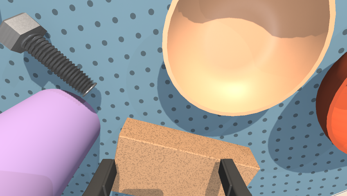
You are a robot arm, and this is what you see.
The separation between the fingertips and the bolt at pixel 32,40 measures 0.13 m.
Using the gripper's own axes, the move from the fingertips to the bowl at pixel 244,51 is 0.06 m to the right, 0.09 m up and 0.03 m forward.
